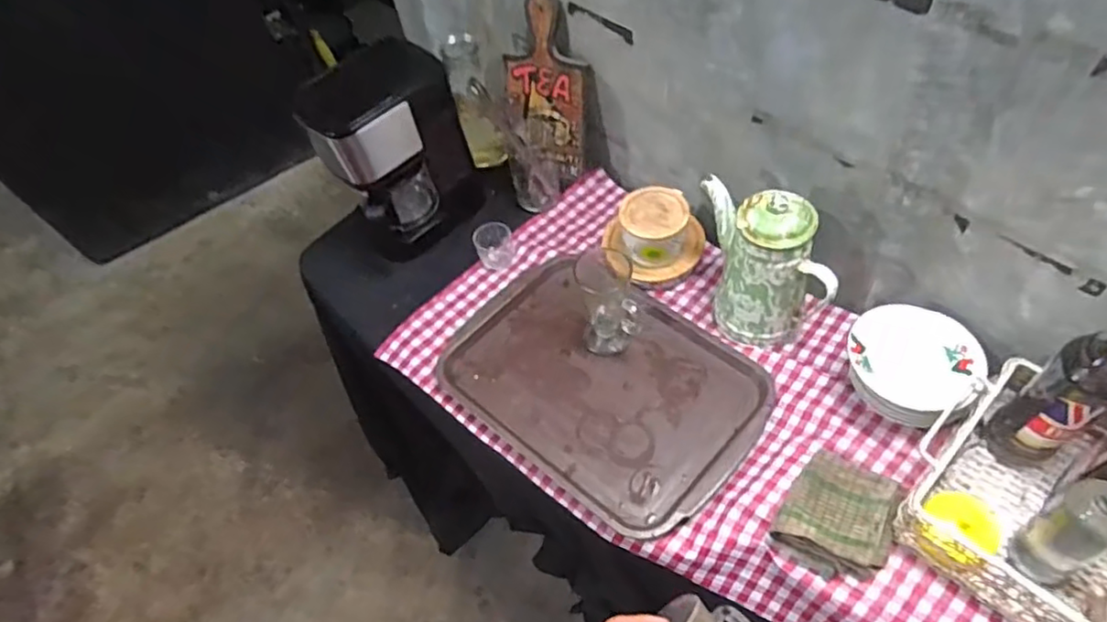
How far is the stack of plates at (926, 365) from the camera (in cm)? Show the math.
Opposite edges: (848, 365), (988, 365)
Real size ~ 17.6 cm
Size in pixels = 988 - 848 = 140 px
Focal length ~ 630 px
Distance from the camera = focal length * real size / size in pixels = 630 * 17.6 / 140 = 79.2 cm
